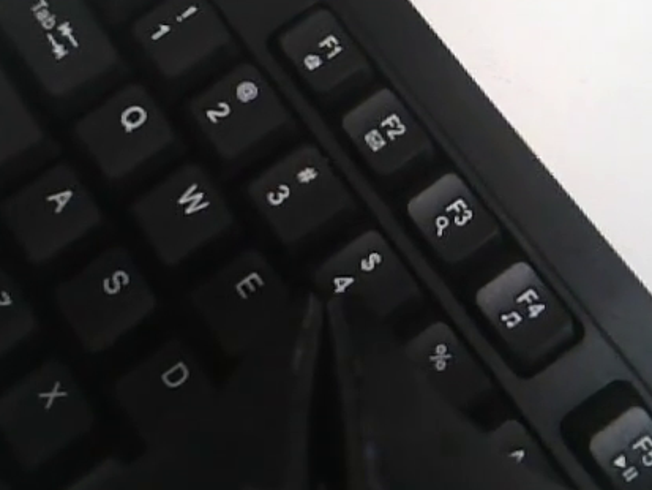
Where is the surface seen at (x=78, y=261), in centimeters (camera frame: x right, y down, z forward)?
(-4.4, 0.3, 13.8)

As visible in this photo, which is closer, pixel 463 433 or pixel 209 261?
pixel 463 433

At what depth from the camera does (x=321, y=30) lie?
0.14m

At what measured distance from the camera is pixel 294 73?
0.458ft

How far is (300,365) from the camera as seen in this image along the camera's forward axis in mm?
93

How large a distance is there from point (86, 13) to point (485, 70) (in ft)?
0.26

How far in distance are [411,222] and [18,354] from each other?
72 mm

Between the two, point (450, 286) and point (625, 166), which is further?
point (625, 166)

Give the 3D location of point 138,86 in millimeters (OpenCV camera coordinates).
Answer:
(-35, -29, 141)

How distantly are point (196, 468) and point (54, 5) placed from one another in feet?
0.35

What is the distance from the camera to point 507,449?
13.1 centimetres

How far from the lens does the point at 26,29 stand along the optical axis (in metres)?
0.14

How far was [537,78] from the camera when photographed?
159 mm

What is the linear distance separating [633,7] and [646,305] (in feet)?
0.22

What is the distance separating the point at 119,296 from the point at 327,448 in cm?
5.1

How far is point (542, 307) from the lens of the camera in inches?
5.24

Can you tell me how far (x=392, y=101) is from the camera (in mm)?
138

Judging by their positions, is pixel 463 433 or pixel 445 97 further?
pixel 445 97

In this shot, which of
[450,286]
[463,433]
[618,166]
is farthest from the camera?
[618,166]

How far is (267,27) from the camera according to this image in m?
0.14

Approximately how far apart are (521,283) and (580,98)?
0.05 meters

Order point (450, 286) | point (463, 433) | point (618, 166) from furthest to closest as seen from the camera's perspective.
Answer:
point (618, 166), point (450, 286), point (463, 433)

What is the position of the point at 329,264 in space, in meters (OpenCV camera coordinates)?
(0.001, 0.003, 0.135)
